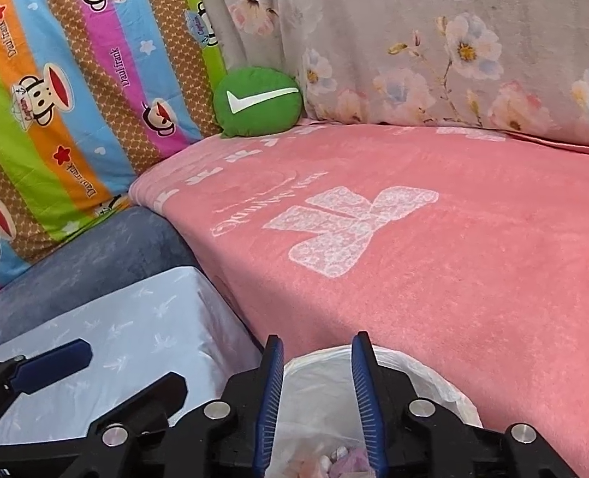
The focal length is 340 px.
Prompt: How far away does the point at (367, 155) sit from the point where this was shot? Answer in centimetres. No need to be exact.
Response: 79 cm.

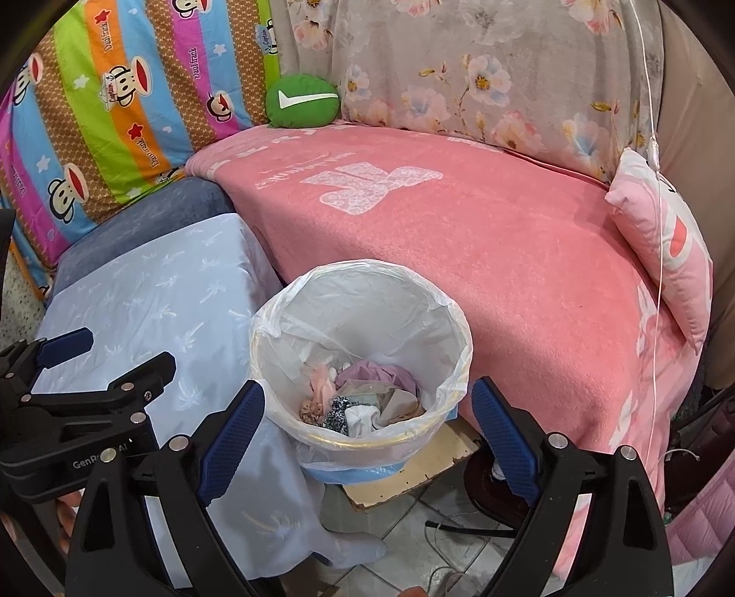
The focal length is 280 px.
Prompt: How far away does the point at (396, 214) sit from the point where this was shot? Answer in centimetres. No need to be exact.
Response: 45 cm.

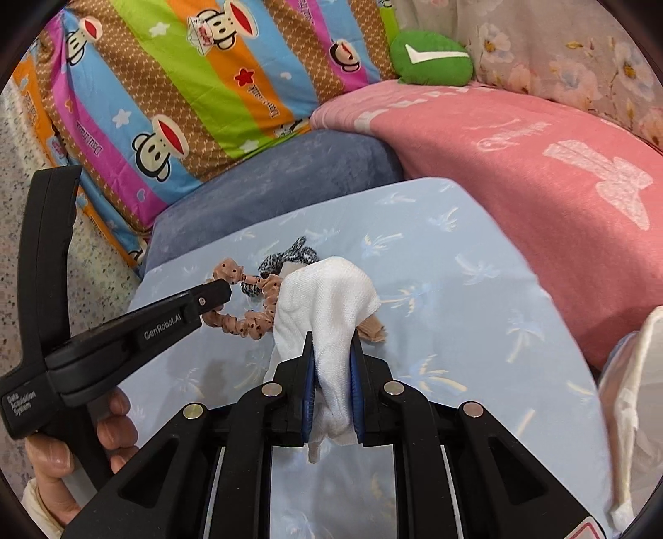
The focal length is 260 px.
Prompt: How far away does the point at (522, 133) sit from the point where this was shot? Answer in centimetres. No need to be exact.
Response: 33 cm.

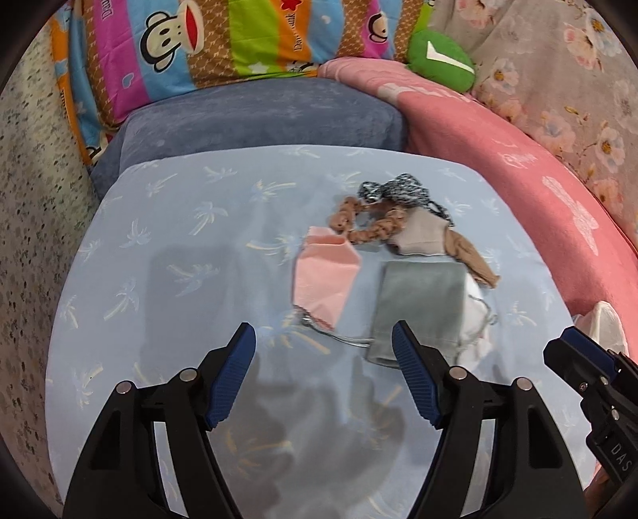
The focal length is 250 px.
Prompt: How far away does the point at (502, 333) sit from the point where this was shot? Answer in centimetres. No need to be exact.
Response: 20 cm.

